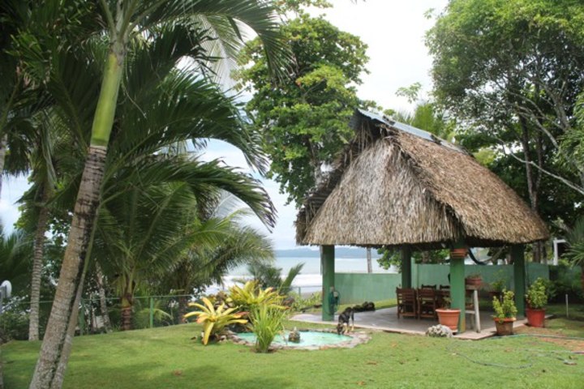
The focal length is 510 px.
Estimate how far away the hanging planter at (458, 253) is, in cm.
1022.7
